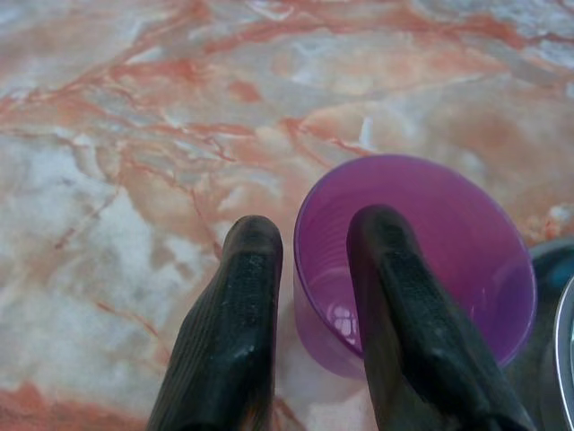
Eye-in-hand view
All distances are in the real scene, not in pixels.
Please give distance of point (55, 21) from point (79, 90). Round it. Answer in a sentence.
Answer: Measured point to point, point (55, 21) and point (79, 90) are 9 cm apart.
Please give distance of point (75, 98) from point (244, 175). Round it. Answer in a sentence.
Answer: Measured point to point, point (75, 98) and point (244, 175) are 14 cm apart.
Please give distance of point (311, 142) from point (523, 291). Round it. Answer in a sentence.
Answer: Measured point to point, point (311, 142) and point (523, 291) are 17 cm apart.
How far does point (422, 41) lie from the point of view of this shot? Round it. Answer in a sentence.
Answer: Looking through the camera, point (422, 41) is about 33 cm away.
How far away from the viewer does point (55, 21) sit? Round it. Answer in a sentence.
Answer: The estimated depth of point (55, 21) from the camera is 30 cm.
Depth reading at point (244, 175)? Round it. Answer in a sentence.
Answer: In camera coordinates, point (244, 175) has a depth of 23 cm.
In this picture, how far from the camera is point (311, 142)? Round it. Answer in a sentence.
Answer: The camera sees point (311, 142) at a depth of 25 cm.
